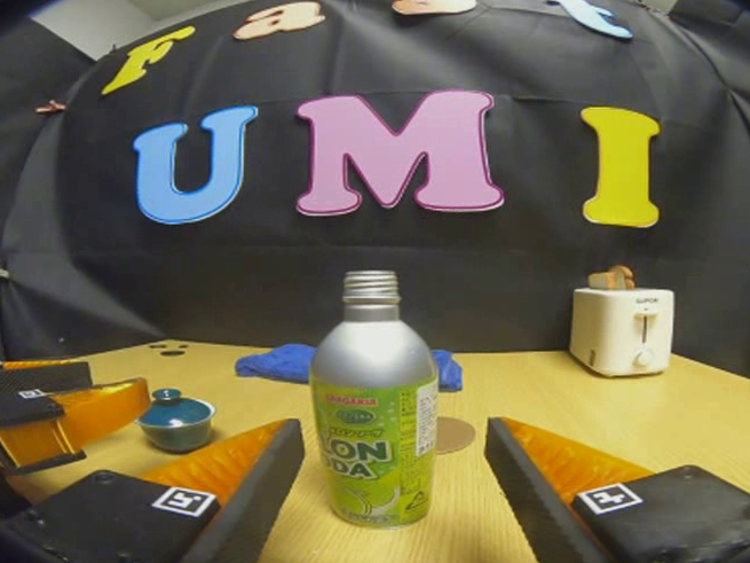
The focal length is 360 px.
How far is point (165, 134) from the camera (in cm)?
59.1
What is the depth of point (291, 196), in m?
0.633
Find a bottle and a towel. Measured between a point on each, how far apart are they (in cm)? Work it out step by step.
Bottle: at (372, 367), depth ≈ 15.8 cm
Towel: at (281, 365), depth ≈ 53.9 cm
Gap across the image ≈ 18.7 cm
Depth gap = 53.9 − 15.8 = 38.1 cm
Total distance = √(gap across the image² + depth gap²) = √(18.7² + 38.1²) = 42.4 cm
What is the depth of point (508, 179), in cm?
58.9
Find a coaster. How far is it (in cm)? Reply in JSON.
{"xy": [454, 430], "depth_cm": 35.4}
